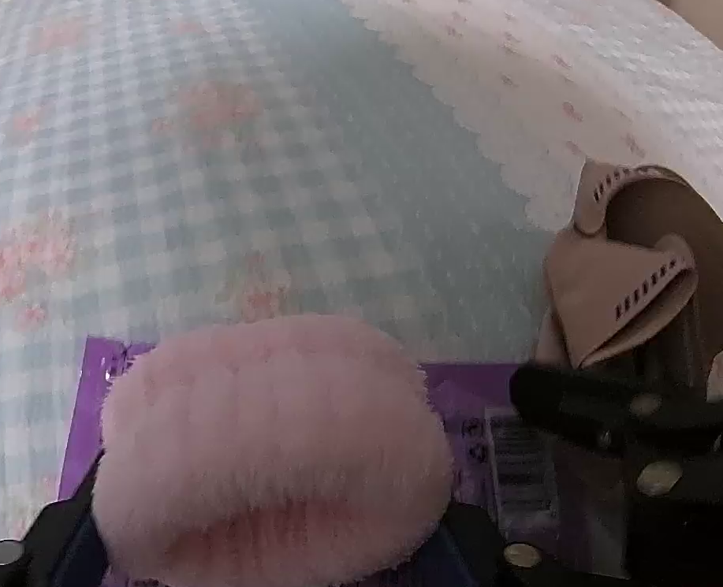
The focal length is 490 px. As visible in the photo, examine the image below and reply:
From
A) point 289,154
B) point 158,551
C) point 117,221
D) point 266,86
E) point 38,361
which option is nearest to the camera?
point 158,551

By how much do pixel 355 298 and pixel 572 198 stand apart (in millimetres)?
92

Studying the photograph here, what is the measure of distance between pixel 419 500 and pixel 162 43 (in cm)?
22.3

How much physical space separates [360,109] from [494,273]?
8.1 cm

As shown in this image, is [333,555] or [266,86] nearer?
[333,555]

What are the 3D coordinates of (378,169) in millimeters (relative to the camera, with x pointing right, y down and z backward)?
(6, -38, -147)

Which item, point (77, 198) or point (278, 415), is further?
point (77, 198)

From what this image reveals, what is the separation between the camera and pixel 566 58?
25.0 cm

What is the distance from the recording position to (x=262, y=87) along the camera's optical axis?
0.567 feet

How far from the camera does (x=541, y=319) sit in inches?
4.75

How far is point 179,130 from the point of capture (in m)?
0.150

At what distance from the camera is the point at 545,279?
13.0 cm

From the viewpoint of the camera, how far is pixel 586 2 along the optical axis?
0.391m

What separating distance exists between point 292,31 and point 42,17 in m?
0.181

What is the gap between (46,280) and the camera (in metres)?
0.105

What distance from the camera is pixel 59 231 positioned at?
0.380 ft

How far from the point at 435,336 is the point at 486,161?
0.078 metres

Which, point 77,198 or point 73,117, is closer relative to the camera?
point 77,198

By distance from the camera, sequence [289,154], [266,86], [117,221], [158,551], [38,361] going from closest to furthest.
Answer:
[158,551]
[38,361]
[117,221]
[289,154]
[266,86]

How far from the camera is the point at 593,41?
29.3 centimetres

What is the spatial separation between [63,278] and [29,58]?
0.178 metres

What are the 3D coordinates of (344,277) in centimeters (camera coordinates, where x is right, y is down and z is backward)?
(-0.4, -0.4, -11.8)

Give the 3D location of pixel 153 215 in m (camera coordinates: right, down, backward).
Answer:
(-0.056, -0.023, -0.123)
